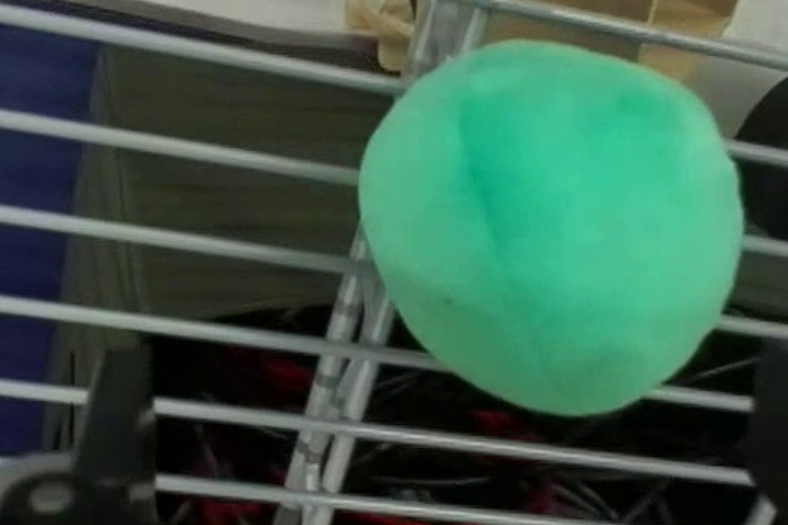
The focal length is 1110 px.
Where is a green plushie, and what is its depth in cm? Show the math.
Position in the image: (553, 213)
Edges: (363, 163), (730, 286)
Size in the image = sqrt((730 - 363)**2 + (286 - 163)**2) = 387 px
Physical size ~ 6.4 cm
Depth = focal length * physical size / size in the image = 1110 * 6.4 / 387 = 18.4 cm
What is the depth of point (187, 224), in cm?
38.5
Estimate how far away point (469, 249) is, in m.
0.177
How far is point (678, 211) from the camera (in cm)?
17.1
